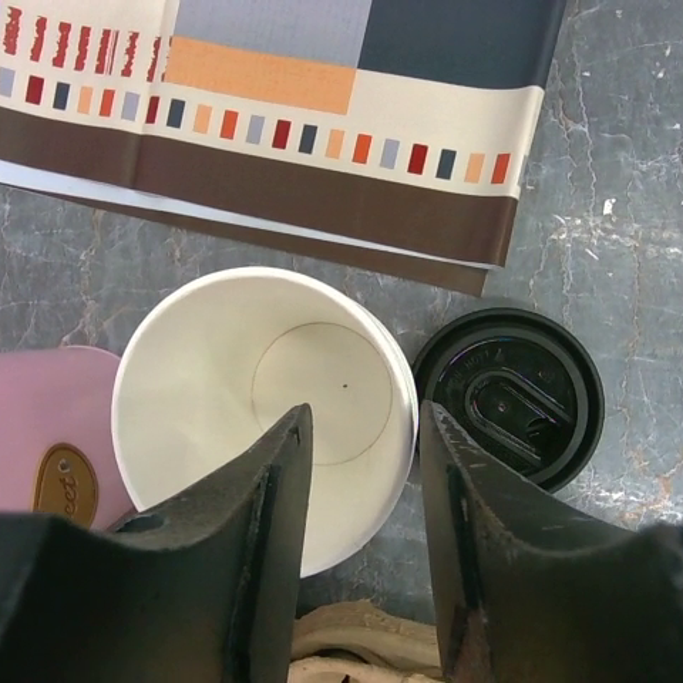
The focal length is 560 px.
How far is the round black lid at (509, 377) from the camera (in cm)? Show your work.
Actual size ≈ 8.4 cm
Edge pixels: (445, 327), (595, 444)
Size in the image = √((595 − 445)² + (444 − 327)²) = 190 px
Depth = focal length × actual size / size in the image = 560 × 8.4 / 190 = 24.8 cm
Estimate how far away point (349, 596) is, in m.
0.289
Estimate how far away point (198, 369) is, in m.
0.183
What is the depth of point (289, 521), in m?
0.104
